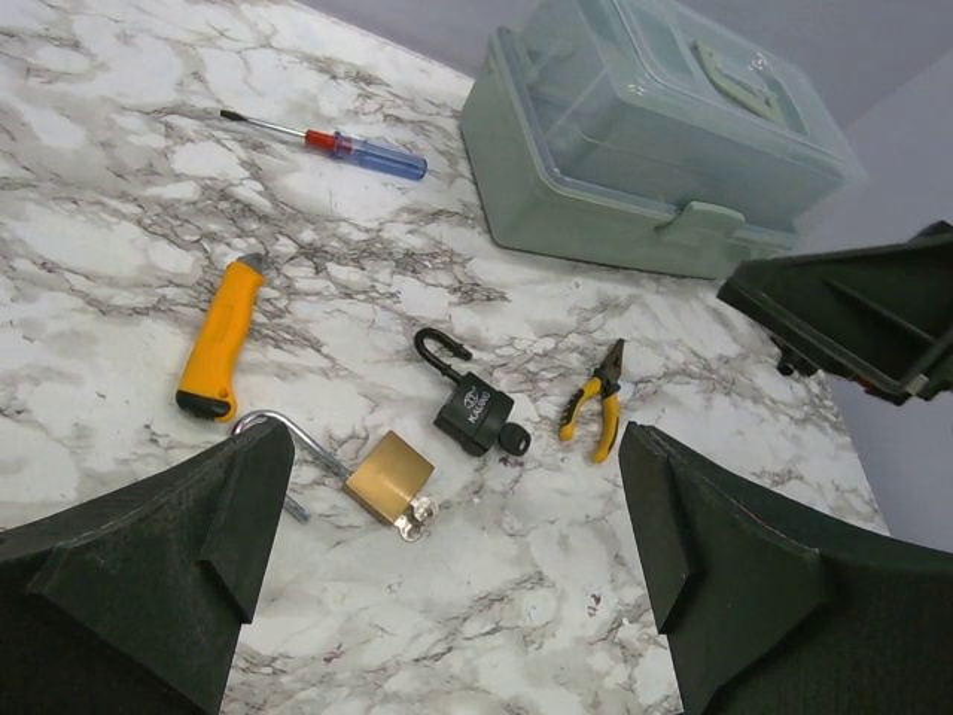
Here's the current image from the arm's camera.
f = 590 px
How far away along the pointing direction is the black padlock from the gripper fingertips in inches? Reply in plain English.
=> In the gripper's forward direction, the gap from the tips to the black padlock measures 7.5 inches.
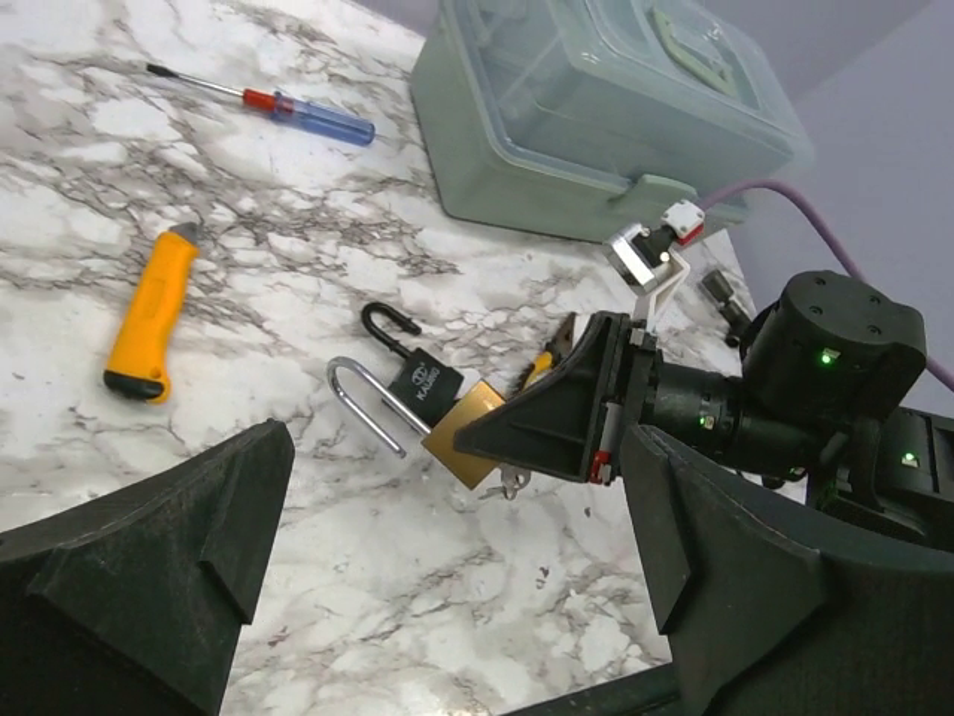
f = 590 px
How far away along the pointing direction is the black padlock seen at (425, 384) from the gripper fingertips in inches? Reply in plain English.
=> In the gripper's forward direction, the gap from the tips to the black padlock seen at (425, 384) measures 8.1 inches.
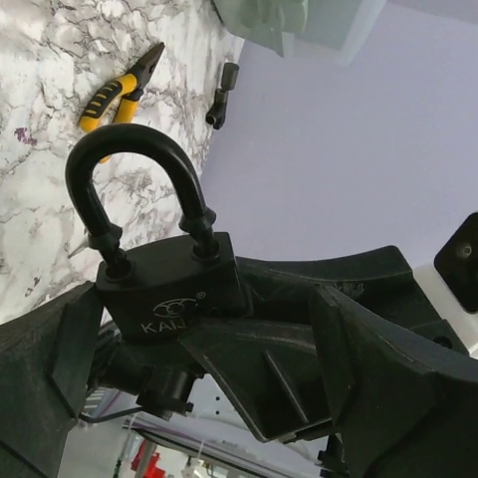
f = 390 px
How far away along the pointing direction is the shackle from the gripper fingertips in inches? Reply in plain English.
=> In the gripper's forward direction, the gap from the tips to the shackle measures 0.2 inches.
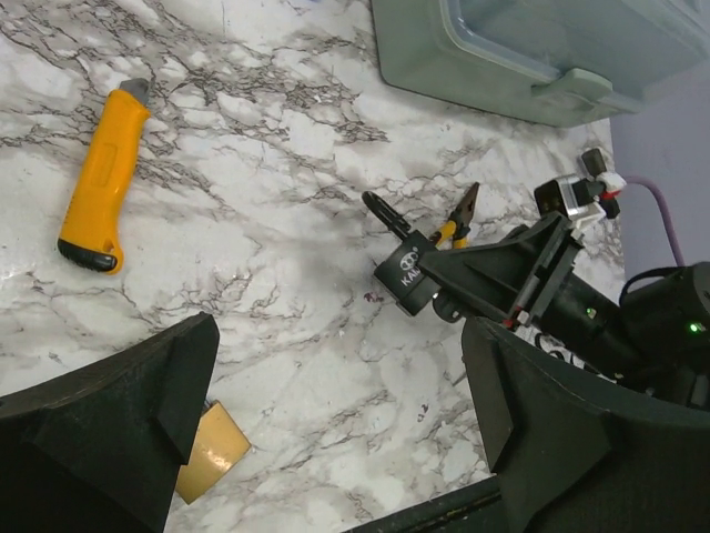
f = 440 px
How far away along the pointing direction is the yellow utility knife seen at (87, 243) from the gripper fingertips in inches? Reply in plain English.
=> In the gripper's forward direction, the gap from the tips to the yellow utility knife seen at (87, 243) measures 4.2 inches.
